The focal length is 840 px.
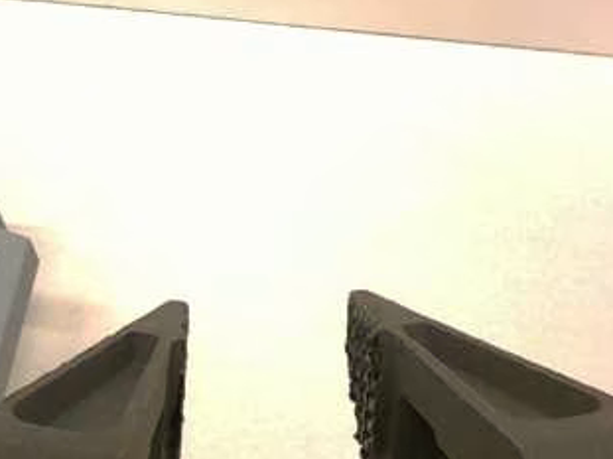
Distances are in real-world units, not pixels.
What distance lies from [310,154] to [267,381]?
15.4cm

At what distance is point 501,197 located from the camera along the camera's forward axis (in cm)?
51.1

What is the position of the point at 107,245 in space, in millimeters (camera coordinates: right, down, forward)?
(-118, 9, 488)

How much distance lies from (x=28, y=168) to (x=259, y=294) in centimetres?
17.2

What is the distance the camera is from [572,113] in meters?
0.55

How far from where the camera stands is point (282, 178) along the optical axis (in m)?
0.52

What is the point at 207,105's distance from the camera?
54.8 cm

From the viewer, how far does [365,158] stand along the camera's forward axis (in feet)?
1.73

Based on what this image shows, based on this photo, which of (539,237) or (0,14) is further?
(0,14)

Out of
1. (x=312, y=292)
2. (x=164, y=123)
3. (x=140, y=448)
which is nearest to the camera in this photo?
(x=140, y=448)

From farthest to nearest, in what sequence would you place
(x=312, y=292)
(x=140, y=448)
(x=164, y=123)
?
(x=164, y=123), (x=312, y=292), (x=140, y=448)

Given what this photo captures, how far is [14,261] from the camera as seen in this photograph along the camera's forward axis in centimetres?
37.6

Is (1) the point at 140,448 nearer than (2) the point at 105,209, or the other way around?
(1) the point at 140,448

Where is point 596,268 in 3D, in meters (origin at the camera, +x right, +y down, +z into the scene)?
(0.158, 0.021, 0.484)

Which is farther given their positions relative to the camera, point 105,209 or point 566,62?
point 566,62

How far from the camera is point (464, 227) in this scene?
0.50 metres

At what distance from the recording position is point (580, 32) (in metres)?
0.56

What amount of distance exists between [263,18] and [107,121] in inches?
5.19

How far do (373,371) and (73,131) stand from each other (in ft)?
1.47

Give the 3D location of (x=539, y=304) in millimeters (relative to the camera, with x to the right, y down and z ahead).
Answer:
(124, 40, 471)

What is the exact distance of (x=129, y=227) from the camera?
49.6cm

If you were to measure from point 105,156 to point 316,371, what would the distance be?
194mm

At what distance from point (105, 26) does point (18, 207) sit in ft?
0.52
